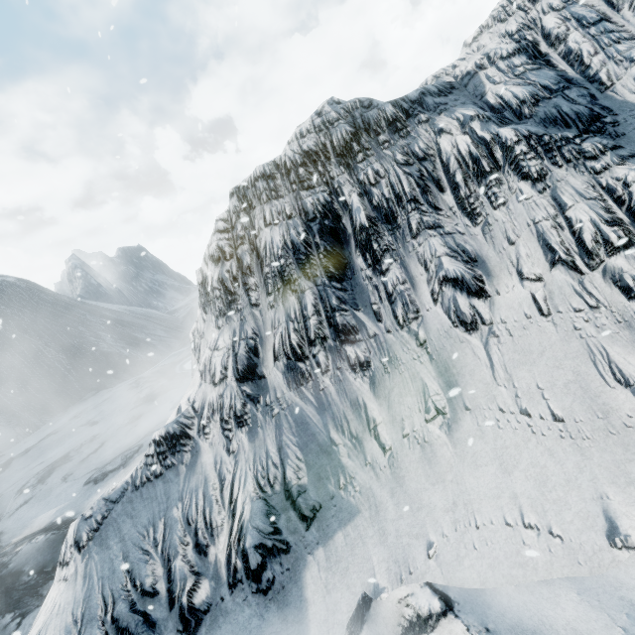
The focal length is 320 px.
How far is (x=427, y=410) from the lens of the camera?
3.86 metres

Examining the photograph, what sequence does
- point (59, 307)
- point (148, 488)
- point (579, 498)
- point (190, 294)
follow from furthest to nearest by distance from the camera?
1. point (190, 294)
2. point (59, 307)
3. point (148, 488)
4. point (579, 498)

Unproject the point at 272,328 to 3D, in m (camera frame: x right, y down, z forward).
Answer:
(-0.74, 0.19, 5.23)

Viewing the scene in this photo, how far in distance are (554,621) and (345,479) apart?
2049mm

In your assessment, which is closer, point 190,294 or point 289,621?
point 289,621

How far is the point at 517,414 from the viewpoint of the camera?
134 inches

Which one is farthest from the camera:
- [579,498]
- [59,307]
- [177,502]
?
[59,307]

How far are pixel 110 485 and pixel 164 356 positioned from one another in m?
16.9

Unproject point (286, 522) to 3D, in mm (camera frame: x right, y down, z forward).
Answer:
(-353, 2314, 3586)

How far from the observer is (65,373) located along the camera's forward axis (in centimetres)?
1975

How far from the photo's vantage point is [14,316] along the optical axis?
20.7 meters

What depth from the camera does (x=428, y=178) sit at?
5219 millimetres

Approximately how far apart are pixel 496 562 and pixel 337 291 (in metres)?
3.62

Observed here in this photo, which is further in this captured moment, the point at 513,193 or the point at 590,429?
the point at 513,193

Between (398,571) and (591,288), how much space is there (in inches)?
146

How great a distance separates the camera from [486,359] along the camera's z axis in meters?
3.92

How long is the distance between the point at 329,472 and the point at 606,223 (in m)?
4.45

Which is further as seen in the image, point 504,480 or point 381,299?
point 381,299

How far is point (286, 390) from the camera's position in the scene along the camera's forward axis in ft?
15.4

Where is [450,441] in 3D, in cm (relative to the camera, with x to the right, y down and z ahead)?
(150, 139, 357)

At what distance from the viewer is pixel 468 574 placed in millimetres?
2699

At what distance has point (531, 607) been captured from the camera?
7.67 feet

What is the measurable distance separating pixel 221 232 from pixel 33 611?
6404mm
